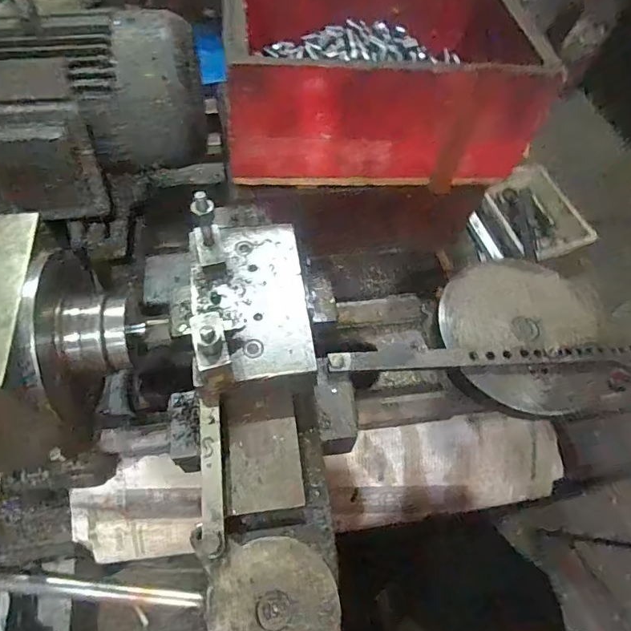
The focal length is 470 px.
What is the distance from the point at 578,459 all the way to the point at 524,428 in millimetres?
164

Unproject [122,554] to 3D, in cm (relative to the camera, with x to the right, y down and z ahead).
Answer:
(-22.6, 27.8, 55.1)

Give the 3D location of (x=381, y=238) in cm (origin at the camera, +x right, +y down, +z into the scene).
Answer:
(10.2, -12.0, 73.7)

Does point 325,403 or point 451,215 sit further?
point 451,215

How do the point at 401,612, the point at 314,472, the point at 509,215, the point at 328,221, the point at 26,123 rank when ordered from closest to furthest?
the point at 314,472, the point at 26,123, the point at 401,612, the point at 328,221, the point at 509,215

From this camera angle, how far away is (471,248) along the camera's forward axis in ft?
2.547

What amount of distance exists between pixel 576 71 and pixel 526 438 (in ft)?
6.756

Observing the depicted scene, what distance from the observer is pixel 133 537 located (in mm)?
539

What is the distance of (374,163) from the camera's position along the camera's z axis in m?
0.569

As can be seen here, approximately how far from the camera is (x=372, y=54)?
24.27 inches

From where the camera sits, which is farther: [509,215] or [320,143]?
[509,215]

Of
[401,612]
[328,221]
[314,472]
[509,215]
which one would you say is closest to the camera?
[314,472]

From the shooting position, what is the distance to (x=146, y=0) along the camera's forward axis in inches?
40.53

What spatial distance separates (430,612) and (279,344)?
1.254ft

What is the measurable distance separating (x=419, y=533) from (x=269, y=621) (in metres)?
0.297

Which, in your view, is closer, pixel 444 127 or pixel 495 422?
pixel 444 127

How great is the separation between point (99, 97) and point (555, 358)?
0.591 m

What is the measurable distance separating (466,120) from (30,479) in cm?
64.4

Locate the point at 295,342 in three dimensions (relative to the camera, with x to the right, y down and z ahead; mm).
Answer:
(-19, 26, 448)

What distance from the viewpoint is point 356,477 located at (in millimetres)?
567

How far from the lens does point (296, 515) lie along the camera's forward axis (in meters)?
0.424

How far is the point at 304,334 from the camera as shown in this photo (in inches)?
17.85

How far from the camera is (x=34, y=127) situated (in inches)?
19.45
